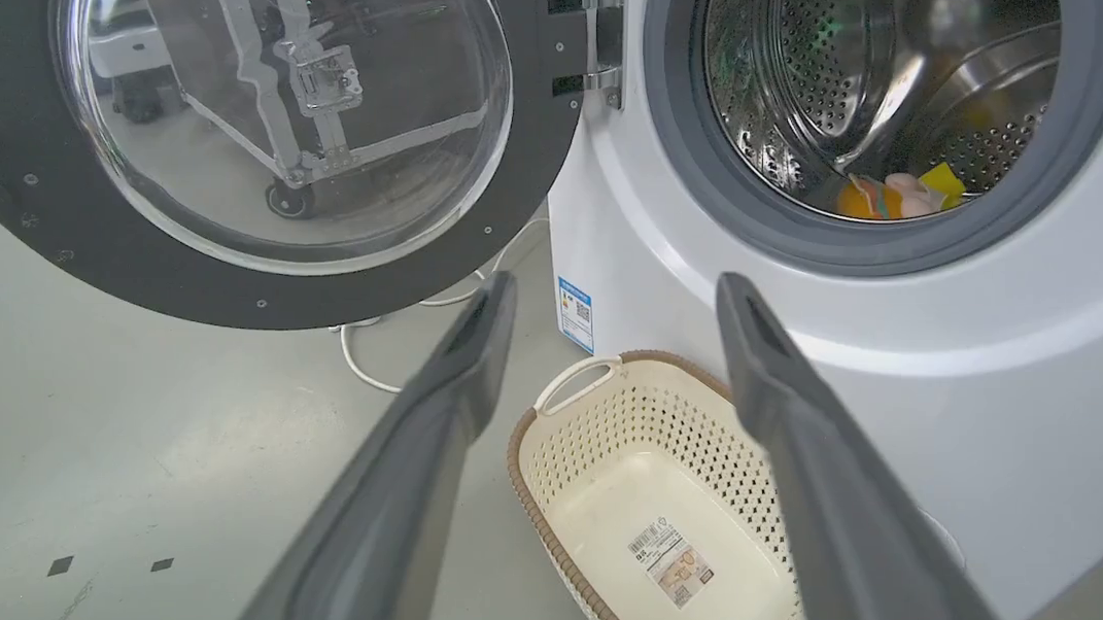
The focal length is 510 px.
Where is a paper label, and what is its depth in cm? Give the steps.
Position in the image: (675, 564)
Opposite edges: (652, 578), (689, 544)
Apparent size = sqrt((689 - 652)^2 + (578 - 544)^2) = 50 px
True size ≈ 5.4 cm
Distance = focal length * true size / apparent size = 510 * 5.4 / 50 = 55.1 cm
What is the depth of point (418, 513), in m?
0.07
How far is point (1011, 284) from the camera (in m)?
0.34
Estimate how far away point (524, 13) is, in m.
0.43
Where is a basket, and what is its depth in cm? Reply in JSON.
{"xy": [639, 467], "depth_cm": 63.8}
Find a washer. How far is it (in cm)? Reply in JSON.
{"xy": [551, 39], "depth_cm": 45.7}
